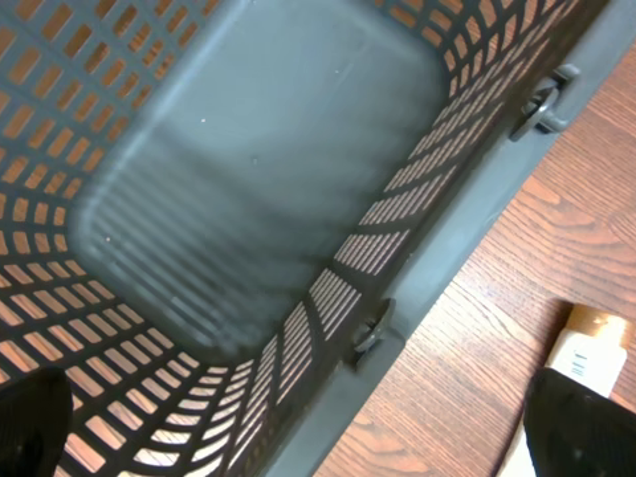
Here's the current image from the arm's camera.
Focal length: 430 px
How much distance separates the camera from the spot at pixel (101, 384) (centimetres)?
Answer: 27.8 centimetres.
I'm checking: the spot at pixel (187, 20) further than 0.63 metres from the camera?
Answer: No.
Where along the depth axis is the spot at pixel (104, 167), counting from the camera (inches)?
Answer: 15.9 inches.
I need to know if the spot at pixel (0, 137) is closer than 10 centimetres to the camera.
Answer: No.
